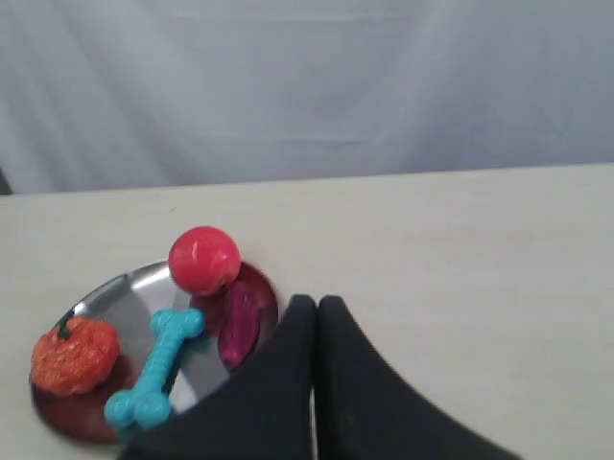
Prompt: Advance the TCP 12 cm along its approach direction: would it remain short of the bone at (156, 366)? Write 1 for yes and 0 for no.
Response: 1

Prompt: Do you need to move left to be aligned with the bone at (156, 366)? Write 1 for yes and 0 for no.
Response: 1

